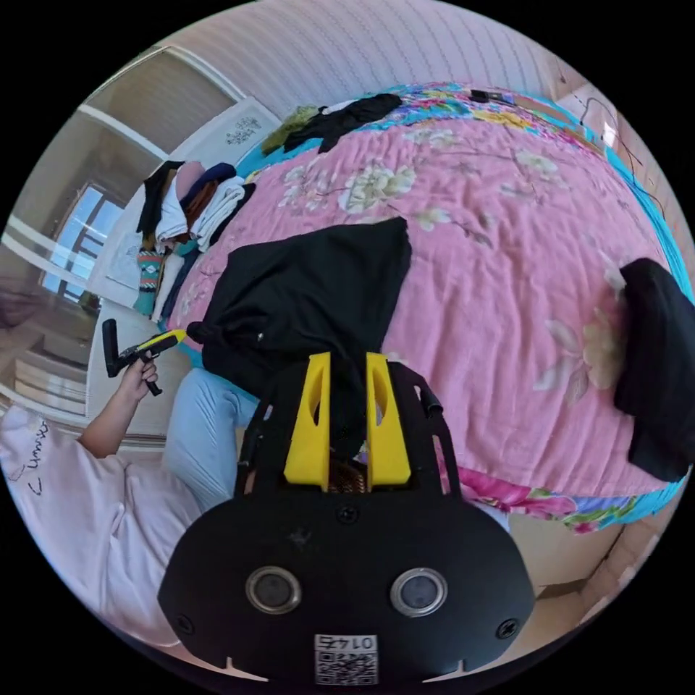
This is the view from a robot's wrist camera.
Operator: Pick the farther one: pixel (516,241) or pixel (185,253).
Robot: Out of pixel (516,241) and pixel (185,253), the one further from the camera is pixel (185,253).
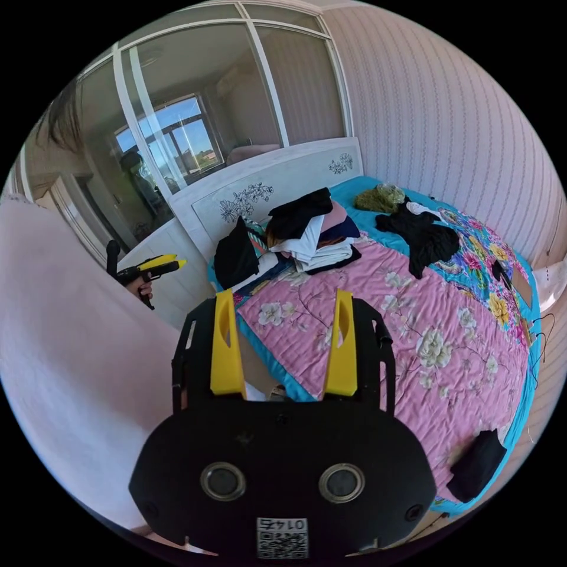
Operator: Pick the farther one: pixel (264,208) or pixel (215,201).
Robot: Out of pixel (264,208) and pixel (215,201), the one further from the camera is pixel (264,208).
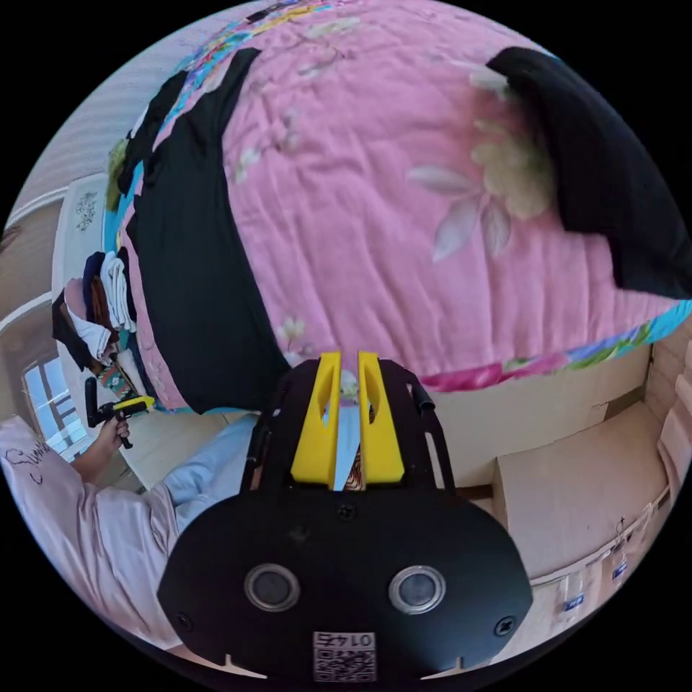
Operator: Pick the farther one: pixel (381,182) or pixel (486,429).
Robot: Out of pixel (381,182) and pixel (486,429), the one further from the camera is pixel (486,429).
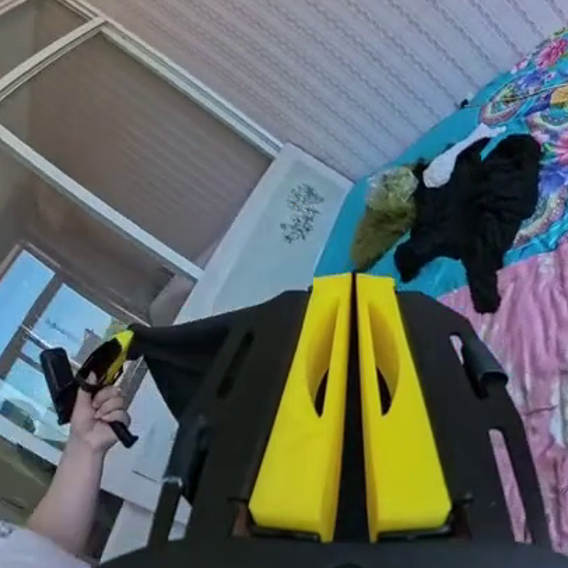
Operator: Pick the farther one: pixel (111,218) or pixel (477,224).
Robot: Out of pixel (111,218) and pixel (477,224), the one further from the camera is pixel (111,218).
